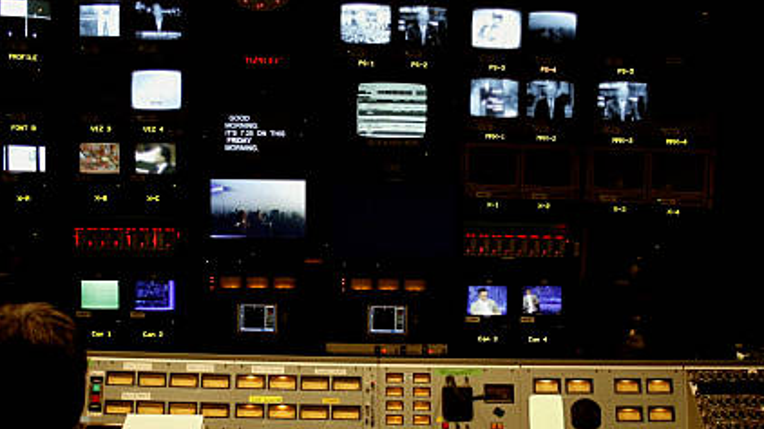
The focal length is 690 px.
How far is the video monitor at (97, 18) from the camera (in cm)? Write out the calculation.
Endpoints: (78, 20), (120, 20)
Real span ~ 22.4 cm
Apparent span = 120 - 78 = 42 px
Distance = focal length * real span / apparent span = 690 * 22.4 / 42 = 368.0 cm
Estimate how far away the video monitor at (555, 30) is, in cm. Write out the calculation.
Endpoints: (526, 27), (578, 28)
Real span ~ 28.3 cm
Apparent span = sqrt((578 - 526)**2 + (28 - 27)**2) = 52 px
Distance = focal length * real span / apparent span = 690 * 28.3 / 52 = 375.5 cm
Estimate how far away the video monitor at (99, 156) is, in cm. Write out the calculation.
Endpoints: (78, 158), (120, 158)
Real span ~ 22.5 cm
Apparent span = 120 - 78 = 42 px
Distance = focal length * real span / apparent span = 690 * 22.5 / 42 = 369.6 cm
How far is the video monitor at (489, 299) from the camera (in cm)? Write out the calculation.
Endpoints: (467, 301), (507, 301)
Real span ~ 22.2 cm
Apparent span = 507 - 467 = 40 px
Distance = focal length * real span / apparent span = 690 * 22.2 / 40 = 382.9 cm
